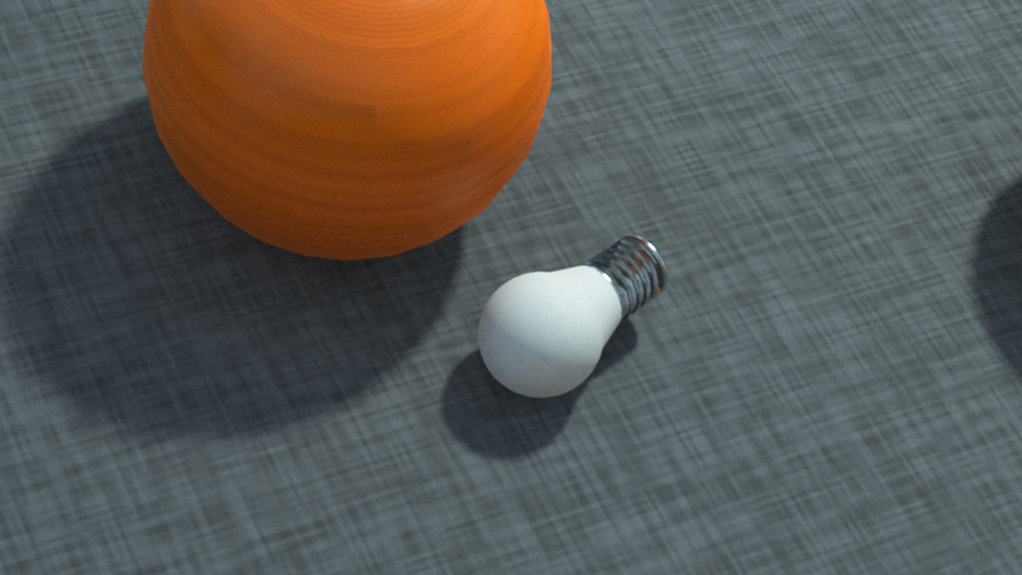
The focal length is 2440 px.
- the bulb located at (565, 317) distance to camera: 46.2 cm.
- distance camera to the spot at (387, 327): 48.3 cm.
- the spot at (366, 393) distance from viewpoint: 47.2 cm.
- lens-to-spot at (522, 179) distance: 51.3 cm.
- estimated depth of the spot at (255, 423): 46.4 cm.
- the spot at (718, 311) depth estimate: 50.0 cm.
